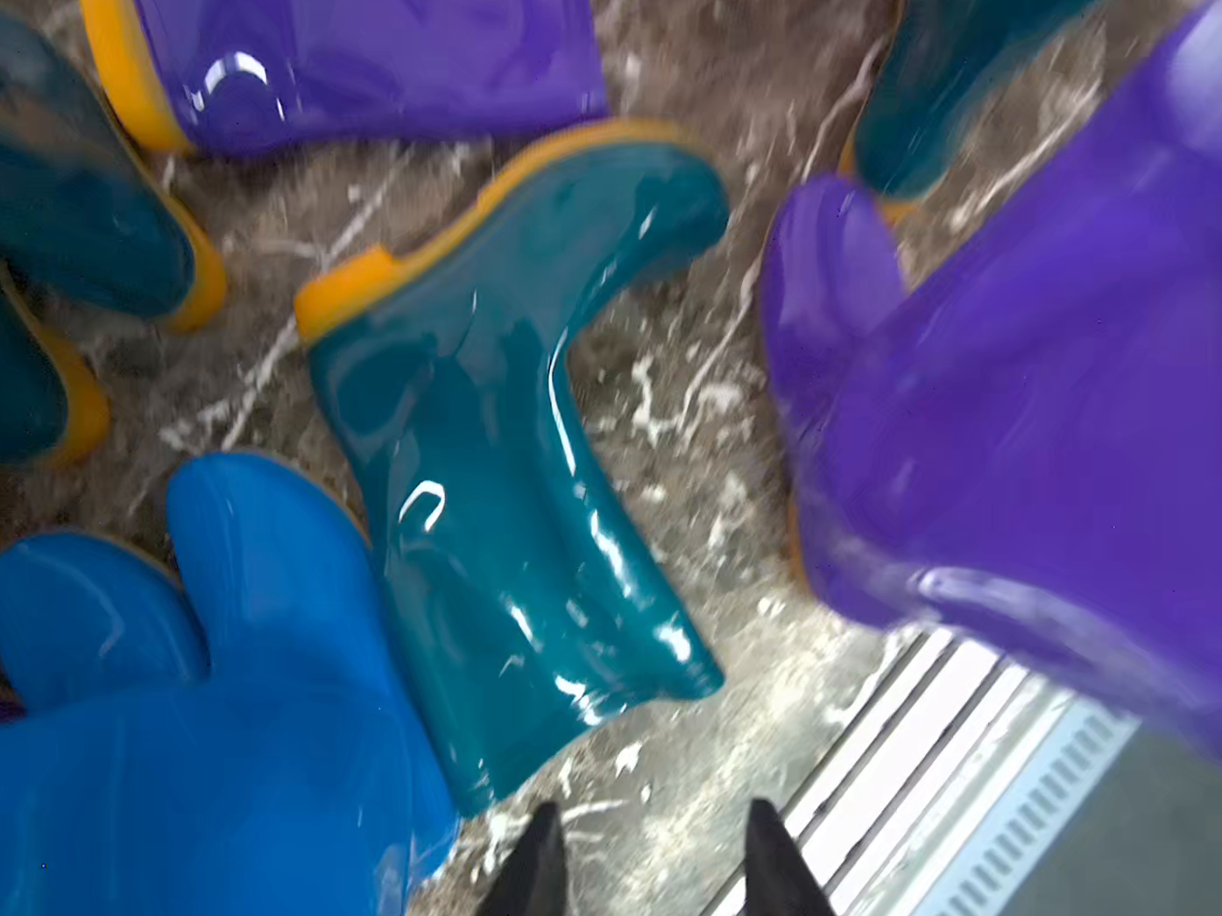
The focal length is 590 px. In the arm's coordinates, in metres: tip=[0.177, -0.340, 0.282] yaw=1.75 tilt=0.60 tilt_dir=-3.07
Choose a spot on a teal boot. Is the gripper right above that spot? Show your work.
Teal boot: at (487, 483)
Where the gripper would land: (626, 651)
Error right in the picture ≈ -0.073 m
Error up in the picture ≈ 0.084 m
Picture right, in the arm's axes = (cos(yaw), sin(yaw)) = (cos(1.75), sin(1.75)) = (-0.178, 0.984)
Picture up, in the arm's axes = (-sin(yaw), cos(yaw)) = (-0.984, -0.178)
Move = error right * picture right + error up * picture up = -0.073 * (-0.178, 0.984) + 0.084 * (-0.984, -0.178) = (-0.070, -0.087) m
Goal = tip + move = (0.177, -0.340) + (-0.070, -0.087) = (0.107, -0.427) m
Length of the move = sqrt((-0.070)^2 + (-0.087)^2) = 0.112 m
Lined up (within 0.02 m)? 0.112 >= 0.02, so no
